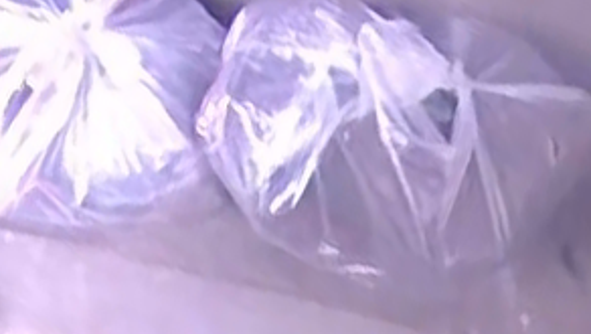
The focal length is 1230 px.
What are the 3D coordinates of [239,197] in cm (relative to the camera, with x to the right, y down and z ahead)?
(-5.2, 2.8, 115.7)

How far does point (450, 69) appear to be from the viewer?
110.5 cm

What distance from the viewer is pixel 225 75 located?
1.130 metres

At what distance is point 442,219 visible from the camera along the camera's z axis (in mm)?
1075

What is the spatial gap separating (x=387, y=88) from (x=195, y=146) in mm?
198

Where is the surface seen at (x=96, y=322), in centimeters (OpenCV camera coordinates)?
(-19.9, 15.5, 123.7)

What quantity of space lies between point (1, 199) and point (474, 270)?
448mm

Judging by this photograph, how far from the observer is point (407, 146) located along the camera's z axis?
3.447ft

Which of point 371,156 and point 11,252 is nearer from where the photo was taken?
point 371,156

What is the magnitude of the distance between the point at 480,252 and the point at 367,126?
152 mm

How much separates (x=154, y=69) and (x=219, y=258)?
0.188m

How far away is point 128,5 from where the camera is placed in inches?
50.46

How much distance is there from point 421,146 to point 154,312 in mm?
328

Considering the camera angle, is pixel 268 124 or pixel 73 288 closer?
pixel 268 124

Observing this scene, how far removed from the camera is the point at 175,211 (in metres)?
1.188

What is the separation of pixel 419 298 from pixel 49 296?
375 mm

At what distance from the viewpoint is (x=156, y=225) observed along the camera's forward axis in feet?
3.915

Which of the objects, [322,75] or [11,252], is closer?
[322,75]

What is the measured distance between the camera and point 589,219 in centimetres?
114.4

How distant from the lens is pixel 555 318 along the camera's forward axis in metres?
1.175

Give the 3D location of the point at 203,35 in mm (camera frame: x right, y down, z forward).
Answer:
(-90, -129, 1202)
